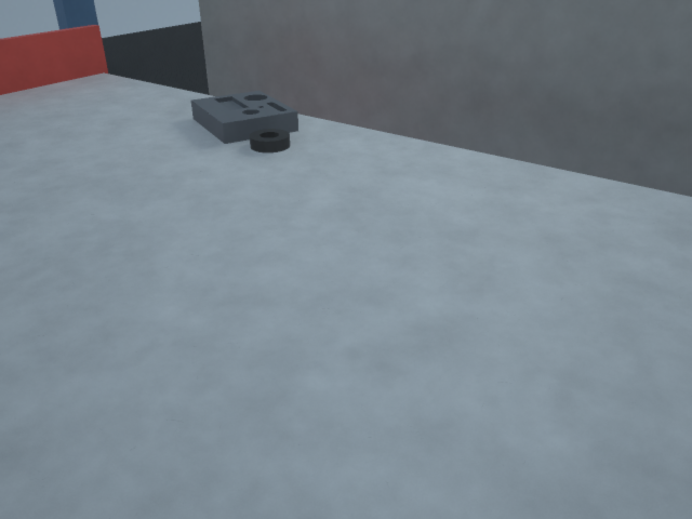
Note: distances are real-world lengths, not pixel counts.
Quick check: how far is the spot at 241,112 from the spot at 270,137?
8 cm
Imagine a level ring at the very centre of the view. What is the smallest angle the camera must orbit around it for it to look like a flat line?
29 deg
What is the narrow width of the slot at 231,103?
3 cm
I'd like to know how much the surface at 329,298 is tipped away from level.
0 deg
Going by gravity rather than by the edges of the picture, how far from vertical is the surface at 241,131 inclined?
0 deg
